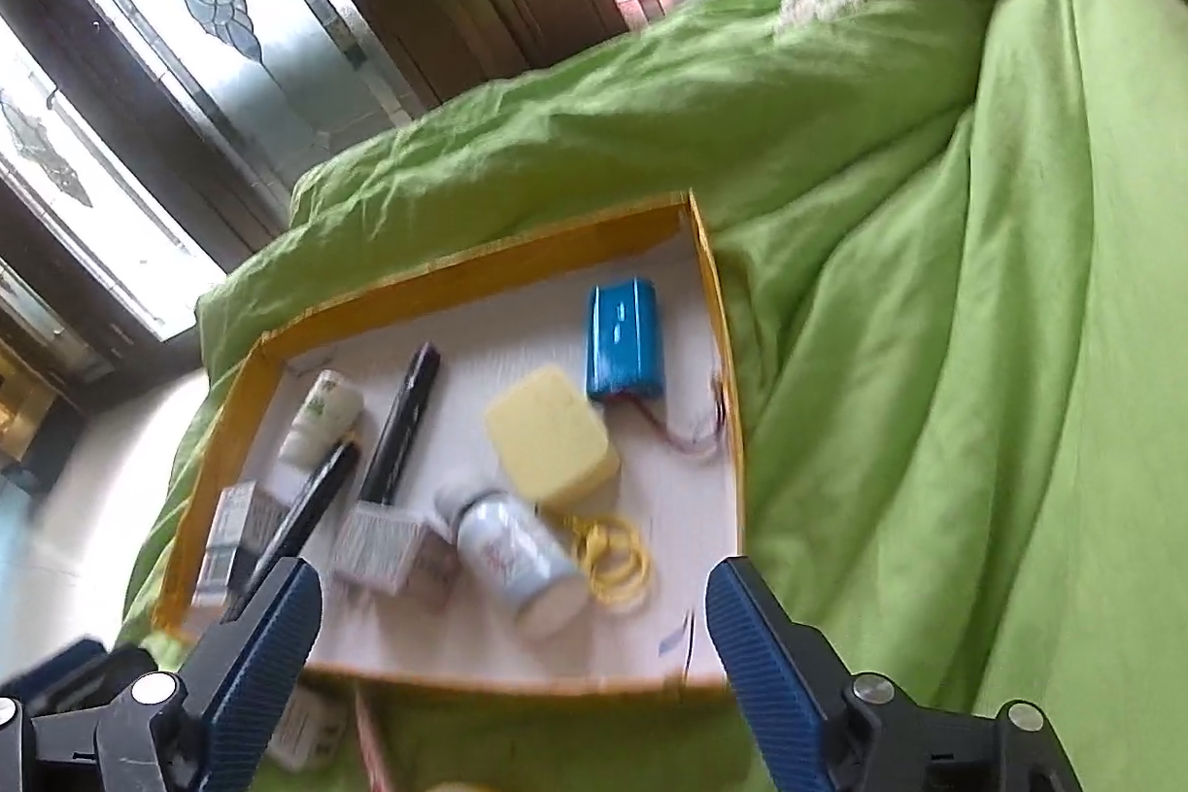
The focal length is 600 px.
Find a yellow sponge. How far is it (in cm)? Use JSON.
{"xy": [550, 435], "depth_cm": 25.7}
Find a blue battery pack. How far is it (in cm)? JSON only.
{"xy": [626, 338], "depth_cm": 26.9}
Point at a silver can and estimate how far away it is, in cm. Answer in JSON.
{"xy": [519, 557], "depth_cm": 21.4}
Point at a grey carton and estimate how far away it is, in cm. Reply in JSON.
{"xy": [388, 547], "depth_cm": 24.5}
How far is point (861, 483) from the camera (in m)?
0.198
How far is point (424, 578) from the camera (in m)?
0.243
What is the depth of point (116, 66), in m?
0.972
